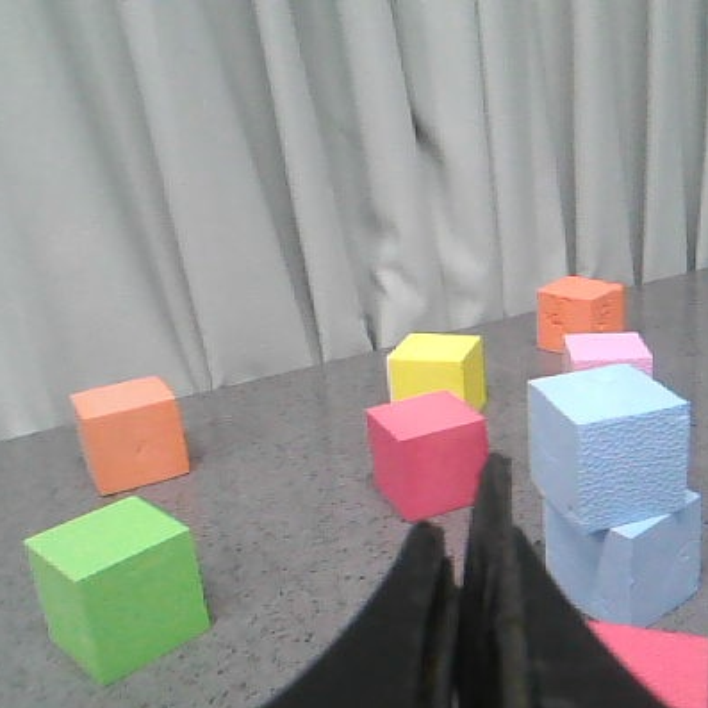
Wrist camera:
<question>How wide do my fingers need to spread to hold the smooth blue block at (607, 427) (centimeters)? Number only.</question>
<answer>8.1</answer>
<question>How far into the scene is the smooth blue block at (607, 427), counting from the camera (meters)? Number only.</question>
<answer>0.409</answer>
